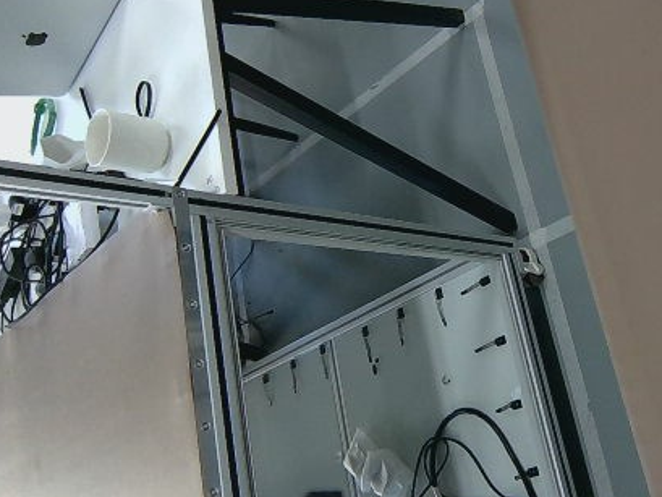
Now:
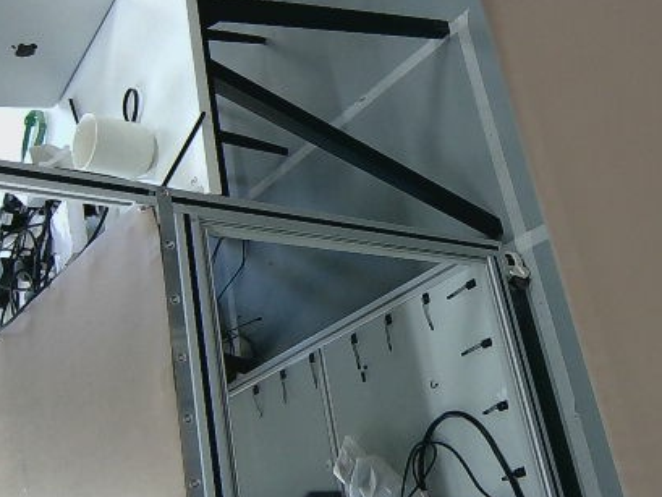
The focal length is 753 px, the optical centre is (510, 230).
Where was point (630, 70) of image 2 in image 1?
out of view
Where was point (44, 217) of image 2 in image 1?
[55, 208]
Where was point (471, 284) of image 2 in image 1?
[485, 280]
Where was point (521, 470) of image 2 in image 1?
[534, 469]
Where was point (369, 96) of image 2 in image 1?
[382, 84]
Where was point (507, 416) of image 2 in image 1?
[520, 415]
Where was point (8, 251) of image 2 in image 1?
[19, 241]
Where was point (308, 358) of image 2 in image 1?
[318, 349]
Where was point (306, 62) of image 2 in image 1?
[317, 47]
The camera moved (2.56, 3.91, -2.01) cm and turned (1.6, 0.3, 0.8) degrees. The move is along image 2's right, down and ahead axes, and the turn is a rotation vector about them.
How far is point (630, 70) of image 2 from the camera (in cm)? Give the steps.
Same point in image 1: out of view, so can't triangulate
Depth ~ 58.2 cm
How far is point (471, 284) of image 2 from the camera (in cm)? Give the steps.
Same point in image 1: (485, 280)
Lens distortion: small
With the camera's turn undone = (485, 280) rotated by (-1.6, -0.3, -0.8) degrees = (482, 302)
Parallax in y = 302 - 284 = 18 px
Pixels from centre = 302 - 230 = 72 px
Depth = (focal length * move down - pixels from centre * move ahead) / parallax = (753 * 3.91 - 72 * (-2.01)) / 18 = (2944.23 - (-144.72)) / 18 = 3088.95 / 18 = 171.6 cm
